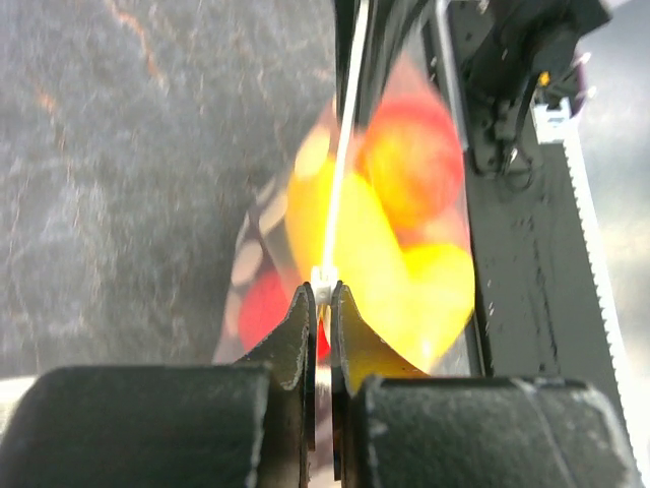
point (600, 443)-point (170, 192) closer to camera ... Point (600, 443).
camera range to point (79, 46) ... 38.0 centimetres.
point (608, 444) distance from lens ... 3.1 centimetres.
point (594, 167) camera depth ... 40.3 centimetres.
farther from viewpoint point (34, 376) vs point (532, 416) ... Point (34, 376).
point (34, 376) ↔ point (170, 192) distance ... 18.3 centimetres.
